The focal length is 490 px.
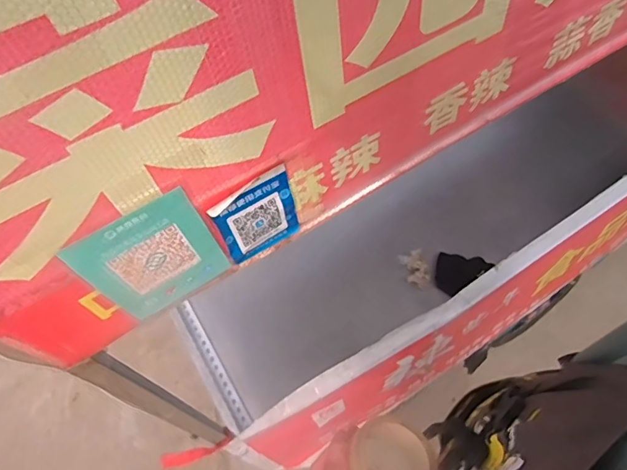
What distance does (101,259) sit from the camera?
0.397 m

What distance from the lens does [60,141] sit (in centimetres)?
30.8

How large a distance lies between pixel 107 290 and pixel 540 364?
2.091m

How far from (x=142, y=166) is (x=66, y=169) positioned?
49 mm

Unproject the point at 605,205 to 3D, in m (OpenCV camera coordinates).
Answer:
(0.694, -0.070, 1.110)

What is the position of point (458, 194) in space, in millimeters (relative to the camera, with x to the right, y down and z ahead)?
(416, -116, 1360)

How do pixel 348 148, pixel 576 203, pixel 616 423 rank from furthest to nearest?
pixel 576 203 → pixel 348 148 → pixel 616 423

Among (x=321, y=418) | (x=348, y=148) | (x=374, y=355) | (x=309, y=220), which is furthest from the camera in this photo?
(x=321, y=418)

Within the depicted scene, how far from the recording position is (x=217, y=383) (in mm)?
1183

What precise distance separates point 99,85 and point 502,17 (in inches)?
14.16

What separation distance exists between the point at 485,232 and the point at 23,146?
1.274m

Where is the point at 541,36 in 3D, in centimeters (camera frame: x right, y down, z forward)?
(24.7, -21.5, 50.9)

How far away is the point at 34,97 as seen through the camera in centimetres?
27.9

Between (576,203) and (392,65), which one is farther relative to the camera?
(576,203)

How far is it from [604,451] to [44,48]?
0.399m

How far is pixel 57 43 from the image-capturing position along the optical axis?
10.42 inches

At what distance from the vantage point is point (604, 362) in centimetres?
35.6

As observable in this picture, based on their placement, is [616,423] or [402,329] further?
[402,329]

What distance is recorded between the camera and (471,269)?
123.2 centimetres

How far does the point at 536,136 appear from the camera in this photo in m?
1.342

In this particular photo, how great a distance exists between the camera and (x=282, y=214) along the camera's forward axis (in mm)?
489

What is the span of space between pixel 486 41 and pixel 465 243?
3.315 feet
